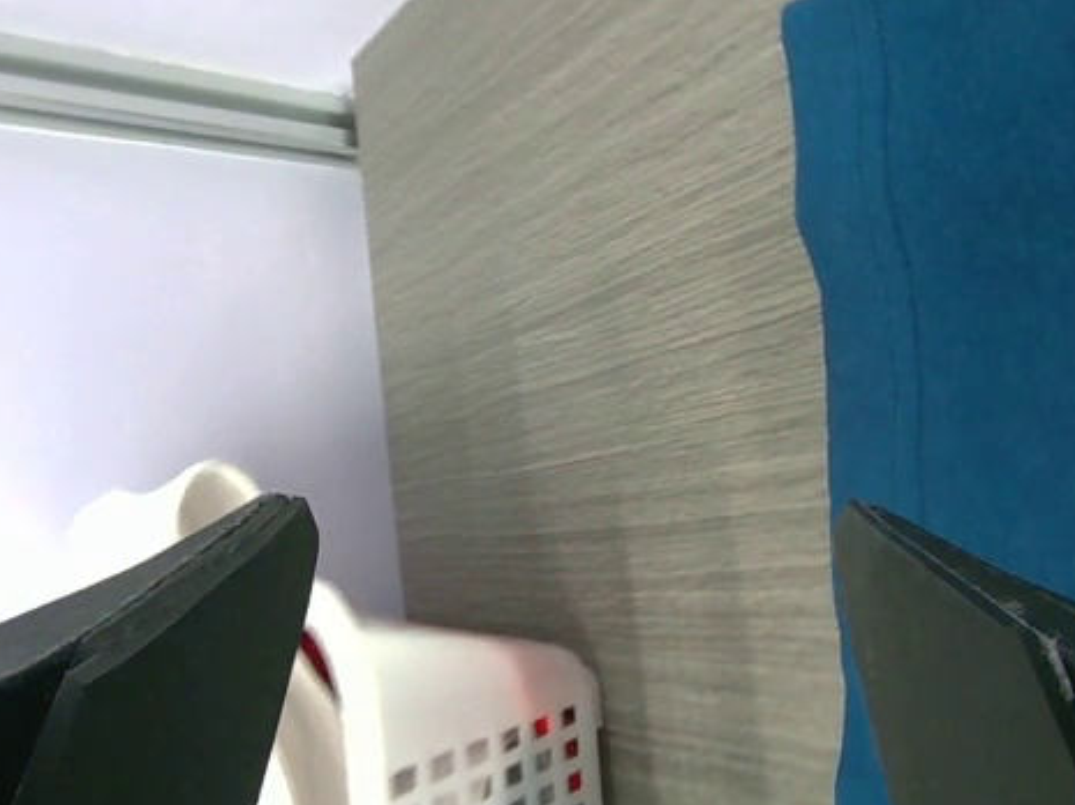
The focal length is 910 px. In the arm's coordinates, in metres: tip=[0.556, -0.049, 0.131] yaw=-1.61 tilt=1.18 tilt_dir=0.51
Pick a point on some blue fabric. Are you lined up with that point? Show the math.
Blue fabric: pixel (1062, 116)
Spot straight below the gripper: (922, 494)
Error right in the picture ≈ 0.037 m
Error up in the picture ≈ 0.081 m
Picture right, in the arm's axes = (cos(yaw), sin(yaw)) = (cos(-1.61), sin(-1.61)) = (-0.039, -0.999)
Picture up, in the arm's axes = (-sin(yaw), cos(yaw)) = (0.999, -0.039)
Move = error right · picture right + error up · picture up = 0.037 · (-0.039, -0.999) + 0.081 · (0.999, -0.039) = (0.079, -0.040) m
Target = tip + move = (0.556, -0.049) + (0.079, -0.040) = (0.635, -0.089) m
Length of the move = √(0.079² + (-0.040)²) = 0.089 m
Lined up (within 0.02 m)? 0.089 ≥ 0.02, so no
